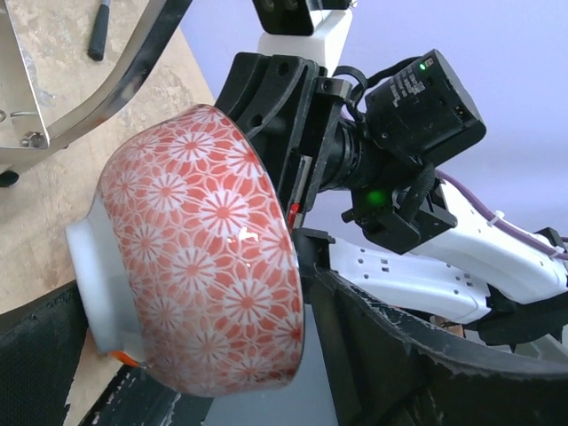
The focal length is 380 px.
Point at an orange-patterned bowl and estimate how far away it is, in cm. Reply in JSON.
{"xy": [183, 248], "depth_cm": 10.2}
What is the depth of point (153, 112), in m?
0.495
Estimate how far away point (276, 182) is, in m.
0.222
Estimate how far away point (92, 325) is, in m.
0.115
